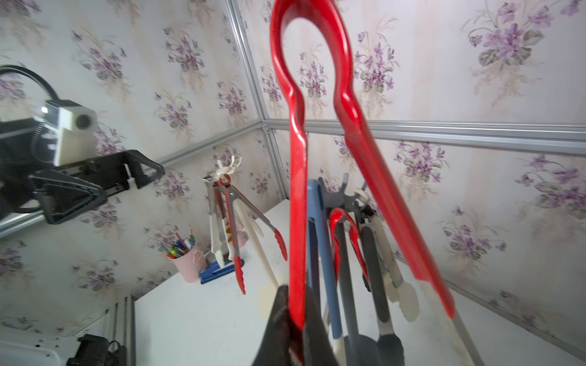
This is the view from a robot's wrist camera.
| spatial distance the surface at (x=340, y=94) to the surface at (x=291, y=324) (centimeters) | 8.7 |
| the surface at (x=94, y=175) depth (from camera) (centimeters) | 31.8 |
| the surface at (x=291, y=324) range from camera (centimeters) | 7.7 |
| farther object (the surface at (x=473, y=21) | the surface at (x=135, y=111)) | surface at (x=135, y=111) |
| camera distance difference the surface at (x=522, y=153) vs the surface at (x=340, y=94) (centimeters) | 28.6 |
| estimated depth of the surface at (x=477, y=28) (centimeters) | 35.3 |
